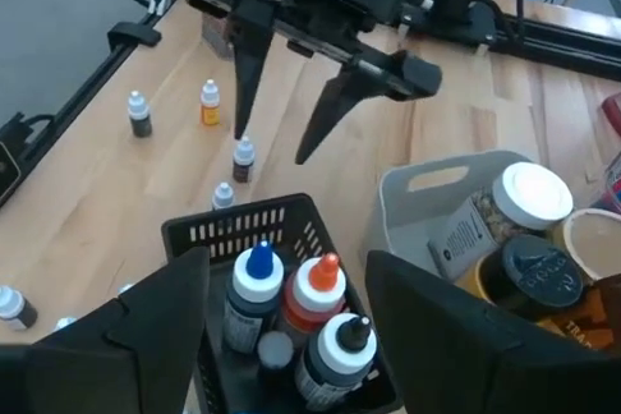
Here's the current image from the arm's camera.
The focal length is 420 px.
Input: Two claims: the blue-capped bottle at (x=253, y=286) is to the left of the seasoning packet at (x=597, y=322), or the blue-capped bottle at (x=253, y=286) is to the right of the seasoning packet at (x=597, y=322), from the camera's view. Which direction appears in the true claim: left or right? Format: JSON
Output: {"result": "left"}
Input: Is the seasoning packet at (x=597, y=322) most distant from the right or left edge of the photo? Format: JSON
Output: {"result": "left"}
